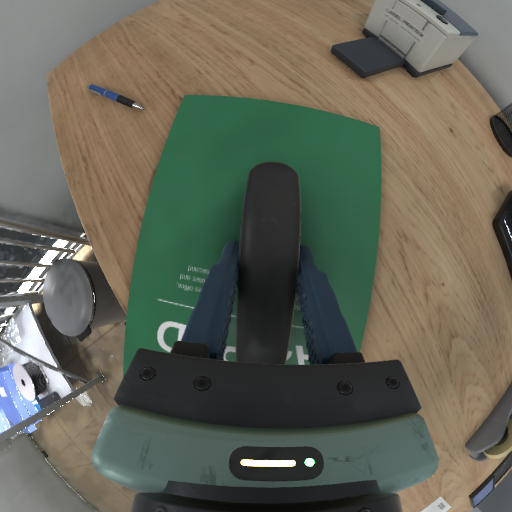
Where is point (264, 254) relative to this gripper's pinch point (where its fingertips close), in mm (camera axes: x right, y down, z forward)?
(-3, 1, -35)

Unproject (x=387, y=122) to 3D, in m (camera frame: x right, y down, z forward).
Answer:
(0.149, -0.151, 0.209)

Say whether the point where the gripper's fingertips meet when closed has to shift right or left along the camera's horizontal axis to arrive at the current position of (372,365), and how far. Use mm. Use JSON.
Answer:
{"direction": "right", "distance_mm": 26}

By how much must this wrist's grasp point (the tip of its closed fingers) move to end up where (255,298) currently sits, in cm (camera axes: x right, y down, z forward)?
(-0.9, 2.6, -3.4)

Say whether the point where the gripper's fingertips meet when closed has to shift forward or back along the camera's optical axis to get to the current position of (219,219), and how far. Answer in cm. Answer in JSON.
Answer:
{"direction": "forward", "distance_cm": 2.4}

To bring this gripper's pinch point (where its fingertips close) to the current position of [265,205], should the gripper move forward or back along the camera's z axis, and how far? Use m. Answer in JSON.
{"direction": "back", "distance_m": 0.034}

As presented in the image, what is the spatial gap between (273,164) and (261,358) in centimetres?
12.1

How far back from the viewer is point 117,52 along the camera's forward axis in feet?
0.738

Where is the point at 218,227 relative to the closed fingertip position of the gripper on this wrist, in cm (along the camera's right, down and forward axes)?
(-3.9, -2.1, 2.4)

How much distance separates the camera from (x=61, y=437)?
0.844 meters

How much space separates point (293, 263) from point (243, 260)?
2.9 cm

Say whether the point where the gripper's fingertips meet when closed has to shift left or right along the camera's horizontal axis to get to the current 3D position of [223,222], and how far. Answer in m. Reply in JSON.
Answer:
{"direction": "left", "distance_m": 0.035}

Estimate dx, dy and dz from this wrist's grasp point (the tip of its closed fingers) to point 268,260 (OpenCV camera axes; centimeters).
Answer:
(-0.1, 0.5, -3.5)

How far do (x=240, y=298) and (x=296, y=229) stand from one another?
0.170 ft

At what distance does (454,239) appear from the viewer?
0.648ft

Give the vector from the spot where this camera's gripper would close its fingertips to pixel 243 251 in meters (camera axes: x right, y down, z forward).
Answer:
(-0.015, -0.001, -0.033)

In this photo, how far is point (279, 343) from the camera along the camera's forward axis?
138 millimetres

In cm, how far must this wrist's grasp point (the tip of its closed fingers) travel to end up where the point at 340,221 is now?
7.3

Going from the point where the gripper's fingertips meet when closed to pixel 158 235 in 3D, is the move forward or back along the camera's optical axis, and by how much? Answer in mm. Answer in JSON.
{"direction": "forward", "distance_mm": 24}

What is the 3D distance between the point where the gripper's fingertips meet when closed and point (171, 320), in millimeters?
99
